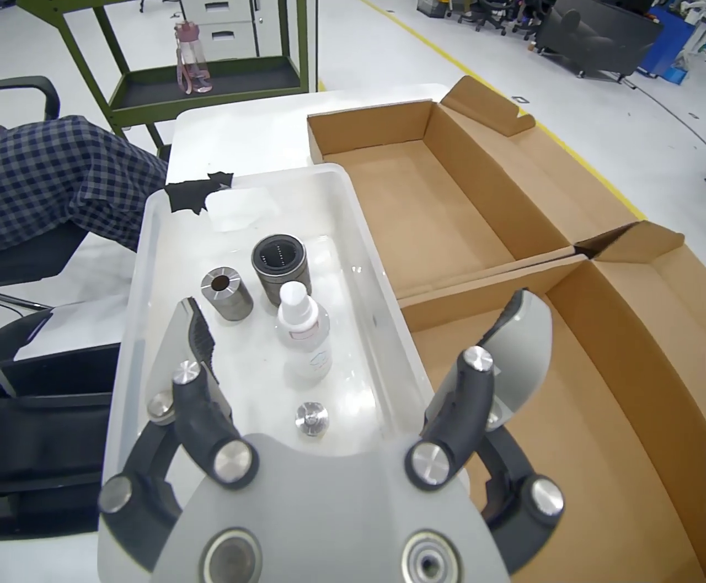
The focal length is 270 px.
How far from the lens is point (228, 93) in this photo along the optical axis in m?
0.915

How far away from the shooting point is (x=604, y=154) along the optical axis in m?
1.633

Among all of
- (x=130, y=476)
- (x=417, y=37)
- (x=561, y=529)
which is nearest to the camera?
(x=130, y=476)

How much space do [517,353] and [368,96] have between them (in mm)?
637

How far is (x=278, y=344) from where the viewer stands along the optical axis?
27.7cm

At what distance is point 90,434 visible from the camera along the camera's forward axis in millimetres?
477

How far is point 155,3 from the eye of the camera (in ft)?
10.163

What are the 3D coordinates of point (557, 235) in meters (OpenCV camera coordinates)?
(0.232, -0.050, 0.273)

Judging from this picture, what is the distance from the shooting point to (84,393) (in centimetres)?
57.4

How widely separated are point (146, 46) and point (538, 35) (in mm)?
4039

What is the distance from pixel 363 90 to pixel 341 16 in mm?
3608

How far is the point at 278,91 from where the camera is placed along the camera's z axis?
86.7 cm

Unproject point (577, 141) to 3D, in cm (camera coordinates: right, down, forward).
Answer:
(163.0, -97.6, 169.8)

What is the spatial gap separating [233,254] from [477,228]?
32.8 cm

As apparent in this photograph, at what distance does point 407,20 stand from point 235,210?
4201 mm

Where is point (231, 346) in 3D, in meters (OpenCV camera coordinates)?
(-0.118, 0.068, 0.275)

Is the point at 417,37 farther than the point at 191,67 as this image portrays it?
Yes

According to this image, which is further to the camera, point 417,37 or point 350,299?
point 417,37

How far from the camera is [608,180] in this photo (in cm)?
146.6

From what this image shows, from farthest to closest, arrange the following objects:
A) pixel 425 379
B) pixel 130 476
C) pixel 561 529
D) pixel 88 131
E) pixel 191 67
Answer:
pixel 191 67 → pixel 88 131 → pixel 561 529 → pixel 425 379 → pixel 130 476

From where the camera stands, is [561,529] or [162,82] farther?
[162,82]

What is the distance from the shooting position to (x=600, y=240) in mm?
251

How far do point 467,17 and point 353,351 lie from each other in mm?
4690
